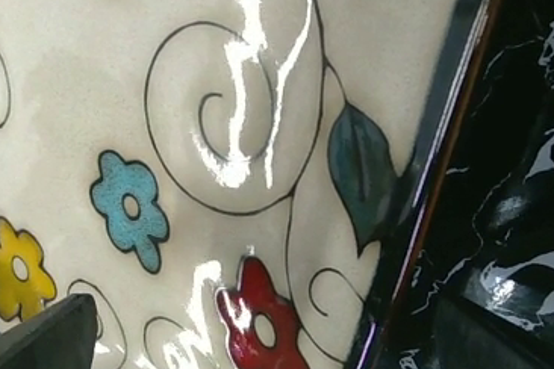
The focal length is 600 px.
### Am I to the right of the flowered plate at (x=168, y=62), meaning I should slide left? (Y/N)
Y

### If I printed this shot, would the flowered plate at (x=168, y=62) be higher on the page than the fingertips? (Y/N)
Y.

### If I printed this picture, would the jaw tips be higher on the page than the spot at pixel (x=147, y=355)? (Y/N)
Y.

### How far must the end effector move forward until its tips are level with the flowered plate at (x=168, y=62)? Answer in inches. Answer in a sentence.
The forward offset of the flowered plate at (x=168, y=62) from the gripper's fingertips along the approach axis is 2.0 inches.

